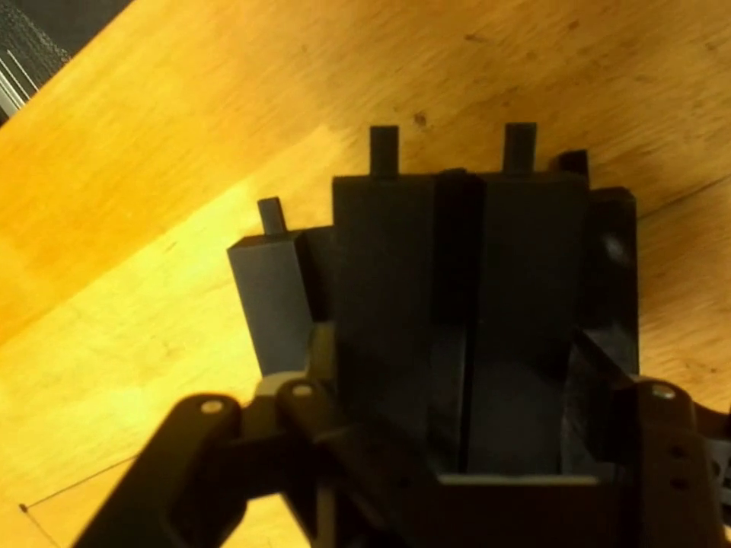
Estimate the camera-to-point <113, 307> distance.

22.9 centimetres.

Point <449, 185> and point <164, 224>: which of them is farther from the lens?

Point <164, 224>.

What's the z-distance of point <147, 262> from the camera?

21.7 centimetres.

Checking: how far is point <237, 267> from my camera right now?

19.3 centimetres.

